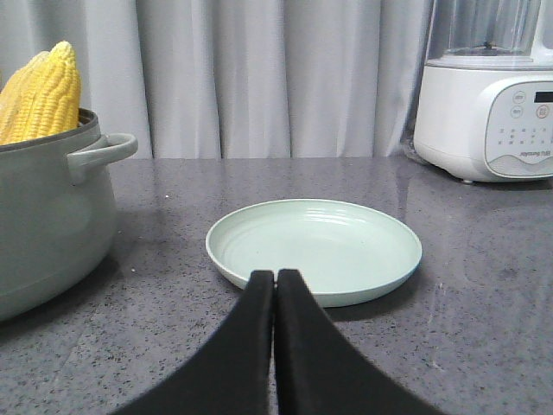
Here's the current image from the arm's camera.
the corn @ (39, 96) camera range ... 37.4 centimetres
the spot at (436, 240) camera range ... 46.9 centimetres
the spot at (48, 109) camera range ... 37.1 centimetres
the spot at (506, 28) camera range ... 65.2 centimetres
